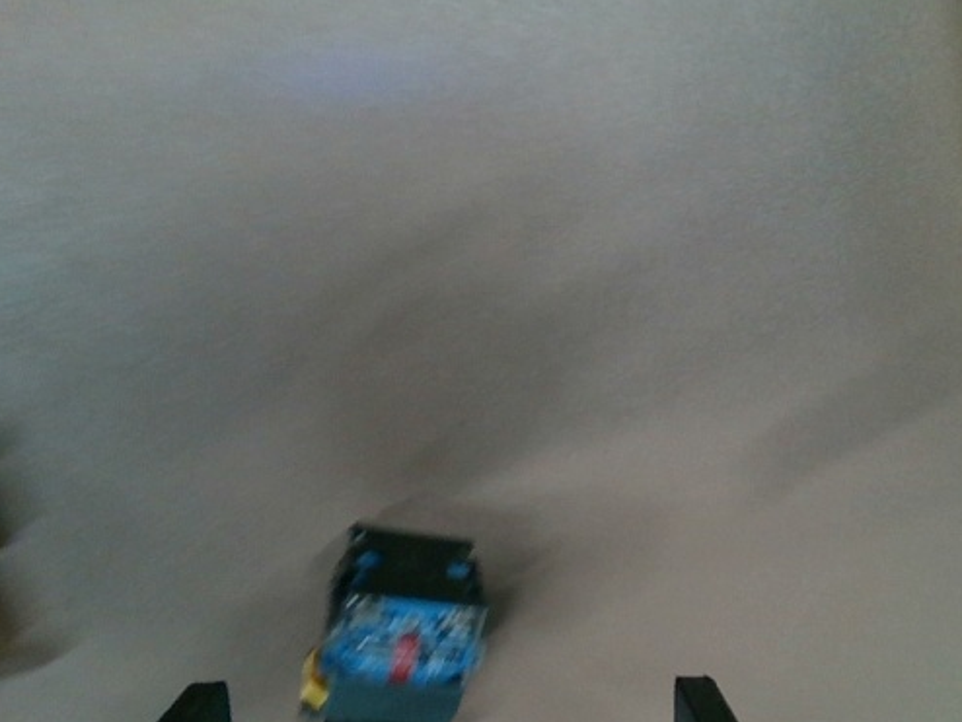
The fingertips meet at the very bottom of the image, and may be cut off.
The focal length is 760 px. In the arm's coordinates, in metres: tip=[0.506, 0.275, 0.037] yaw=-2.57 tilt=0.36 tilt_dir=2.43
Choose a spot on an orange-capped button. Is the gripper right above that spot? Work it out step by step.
Orange-capped button: at (388, 680)
Spot straight below the gripper: (449, 642)
Gap right in the image: about -0.015 m
Gap up in the image: about -0.008 m
Image right, in the arm's axes = (cos(yaw), sin(yaw)) = (cos(-2.57), sin(-2.57)) = (-0.841, -0.541)
Image up, in the arm's axes = (-sin(yaw), cos(yaw)) = (0.541, -0.841)
Move = gap right * image right + gap up * image up = -0.015 * (-0.841, -0.541) + (-0.008) * (0.541, -0.841) = (0.008, 0.015) m
Target = tip + move = (0.506, 0.275) + (0.008, 0.015) = (0.514, 0.290) m
Distance to move = sqrt(0.008^2 + 0.015^2) = 0.017 m
Lined up (within 0.02 m)? 0.017 < 0.02, so yes
